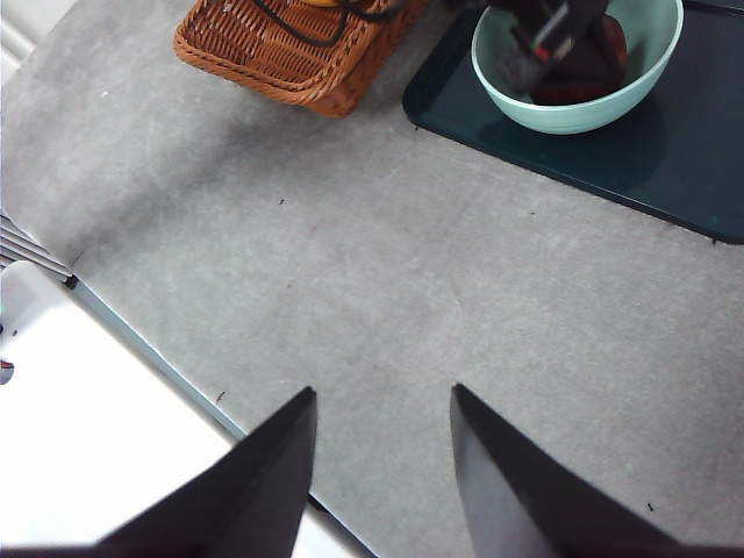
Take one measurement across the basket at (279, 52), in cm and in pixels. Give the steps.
Real span: about 17.4 cm
Edges: (180, 58), (386, 58)
Apparent span = 386 - 180 = 206 px
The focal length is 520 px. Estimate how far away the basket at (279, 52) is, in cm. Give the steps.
Depth = focal length * real span / apparent span = 520 * 17.4 / 206 = 43.9 cm
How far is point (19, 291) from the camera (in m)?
0.493
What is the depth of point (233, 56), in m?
0.488
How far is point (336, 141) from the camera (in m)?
0.430
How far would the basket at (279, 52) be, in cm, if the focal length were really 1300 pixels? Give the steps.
Depth = focal length * real span / apparent span = 1300 * 17.4 / 206 = 109.8 cm
